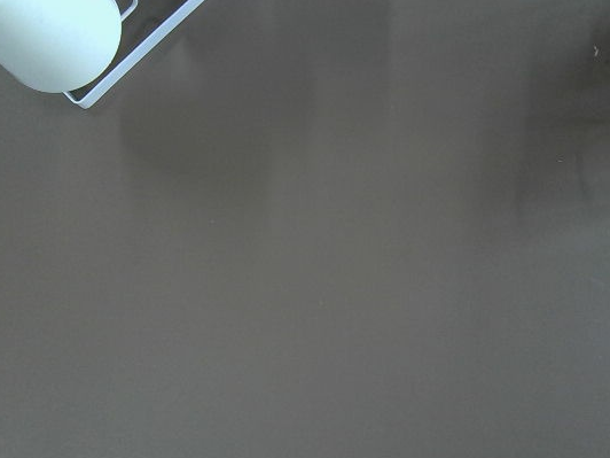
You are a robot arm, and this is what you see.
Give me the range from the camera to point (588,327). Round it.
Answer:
38cm from the camera.
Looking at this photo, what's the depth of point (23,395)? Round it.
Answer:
The camera is 39cm from point (23,395).
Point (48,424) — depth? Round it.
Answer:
Somewhere near 39cm.
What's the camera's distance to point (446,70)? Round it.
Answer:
Looks like 39cm.
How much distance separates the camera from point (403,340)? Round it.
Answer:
Approximately 39cm.
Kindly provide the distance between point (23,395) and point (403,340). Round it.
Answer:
Best guess: 28cm.
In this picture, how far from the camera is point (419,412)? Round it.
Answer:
Depth: 38cm.
